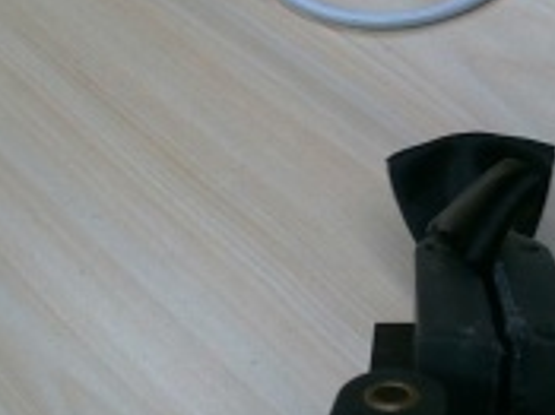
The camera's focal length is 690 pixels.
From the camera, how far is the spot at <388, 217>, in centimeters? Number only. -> 22.7
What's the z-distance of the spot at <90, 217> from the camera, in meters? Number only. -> 0.271
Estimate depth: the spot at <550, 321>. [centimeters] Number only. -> 7.9
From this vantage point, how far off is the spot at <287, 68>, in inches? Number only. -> 10.2
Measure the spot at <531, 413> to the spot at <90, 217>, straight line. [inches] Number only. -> 8.6
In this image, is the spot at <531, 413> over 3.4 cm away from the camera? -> yes
